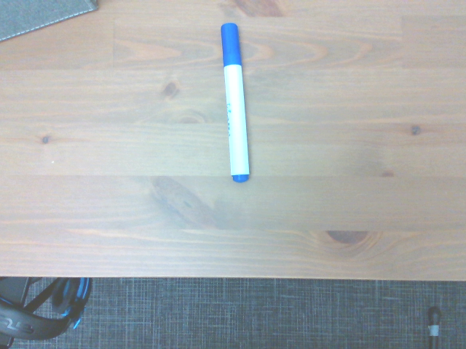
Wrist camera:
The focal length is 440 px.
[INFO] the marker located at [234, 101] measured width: 0.015 m
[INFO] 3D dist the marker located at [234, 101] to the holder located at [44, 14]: 0.180 m
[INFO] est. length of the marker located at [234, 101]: 0.135 m
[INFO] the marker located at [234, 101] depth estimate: 0.369 m
